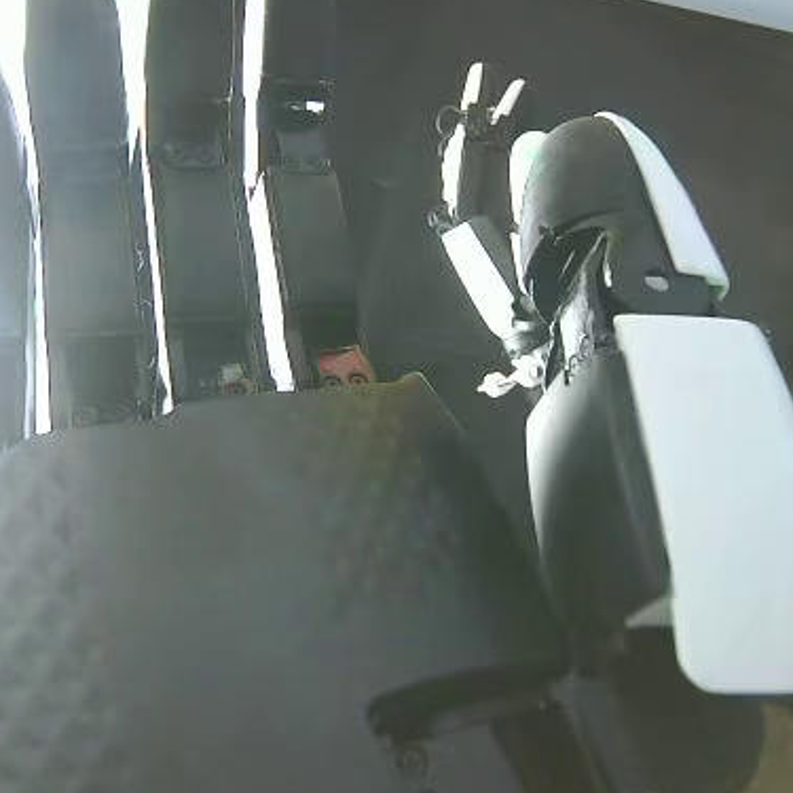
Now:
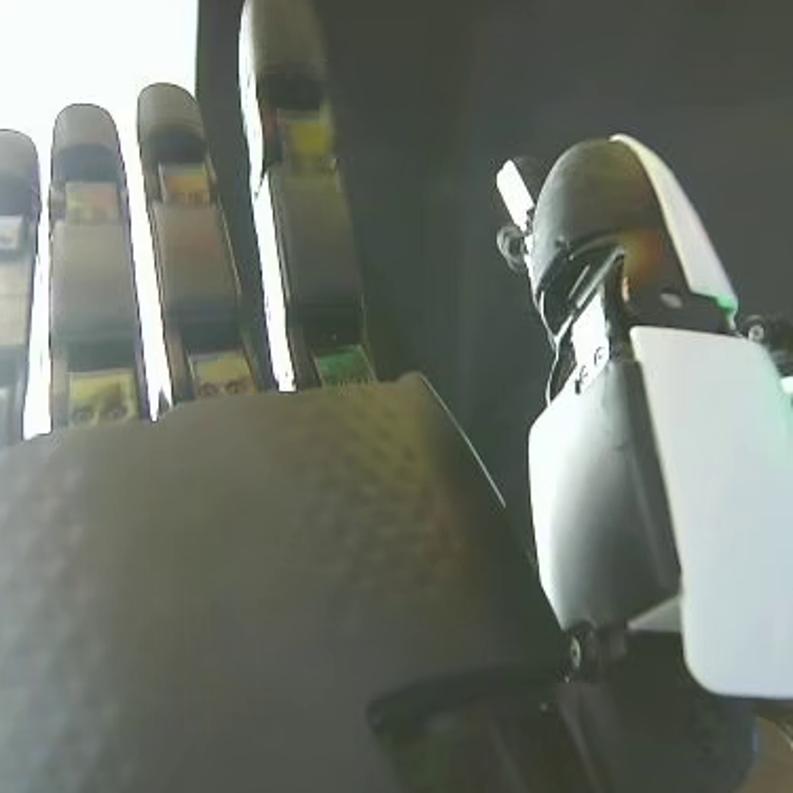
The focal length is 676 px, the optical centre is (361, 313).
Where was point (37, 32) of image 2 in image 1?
out of view
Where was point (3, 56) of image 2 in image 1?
out of view
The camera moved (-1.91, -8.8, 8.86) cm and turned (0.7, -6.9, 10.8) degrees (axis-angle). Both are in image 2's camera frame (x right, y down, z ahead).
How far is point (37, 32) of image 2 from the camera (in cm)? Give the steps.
Match in image 1: out of view, so can't triangulate
Depth ≈ 42.8 cm
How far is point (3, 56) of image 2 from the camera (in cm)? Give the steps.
Match in image 1: out of view, so can't triangulate
Depth ≈ 41.7 cm
